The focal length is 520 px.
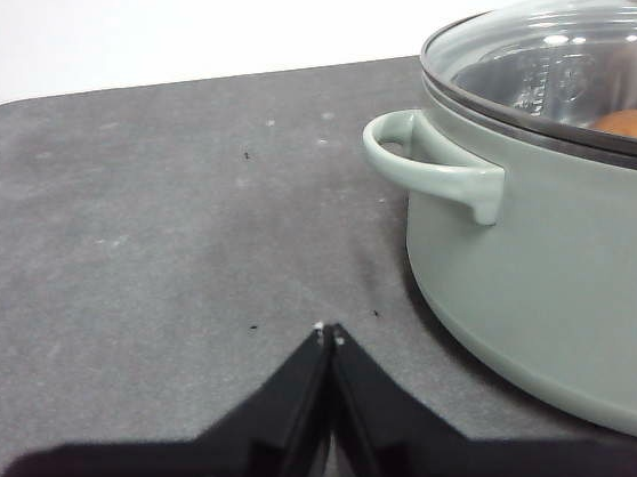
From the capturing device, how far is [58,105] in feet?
2.261

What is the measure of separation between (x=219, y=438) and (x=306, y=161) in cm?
42.6

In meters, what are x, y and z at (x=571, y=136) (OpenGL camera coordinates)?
(0.083, 0.034, -0.169)

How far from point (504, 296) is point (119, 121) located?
53.6 cm

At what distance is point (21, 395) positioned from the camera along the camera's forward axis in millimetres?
280

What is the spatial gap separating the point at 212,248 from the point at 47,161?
266mm

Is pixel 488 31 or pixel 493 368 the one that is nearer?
pixel 493 368

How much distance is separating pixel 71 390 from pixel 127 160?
0.297 meters

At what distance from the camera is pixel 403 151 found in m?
0.255

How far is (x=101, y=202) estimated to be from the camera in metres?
0.452

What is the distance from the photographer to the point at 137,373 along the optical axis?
28.6 centimetres

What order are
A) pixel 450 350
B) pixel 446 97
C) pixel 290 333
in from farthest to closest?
pixel 290 333
pixel 450 350
pixel 446 97

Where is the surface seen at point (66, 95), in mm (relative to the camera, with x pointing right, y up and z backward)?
(-347, 198, -726)

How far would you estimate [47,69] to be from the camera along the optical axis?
2.336 ft

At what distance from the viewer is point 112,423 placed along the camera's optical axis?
26.0 cm

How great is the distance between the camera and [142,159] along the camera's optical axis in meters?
0.524

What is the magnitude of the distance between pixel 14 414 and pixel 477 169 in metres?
0.256

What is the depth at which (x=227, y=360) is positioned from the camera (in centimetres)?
28.9

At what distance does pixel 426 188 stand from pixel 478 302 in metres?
0.064

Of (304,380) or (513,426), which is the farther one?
(513,426)

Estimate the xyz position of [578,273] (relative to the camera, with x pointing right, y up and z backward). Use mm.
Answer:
(93, -13, -185)

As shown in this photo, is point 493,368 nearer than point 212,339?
Yes

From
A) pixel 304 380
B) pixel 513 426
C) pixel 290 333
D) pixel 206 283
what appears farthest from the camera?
pixel 206 283
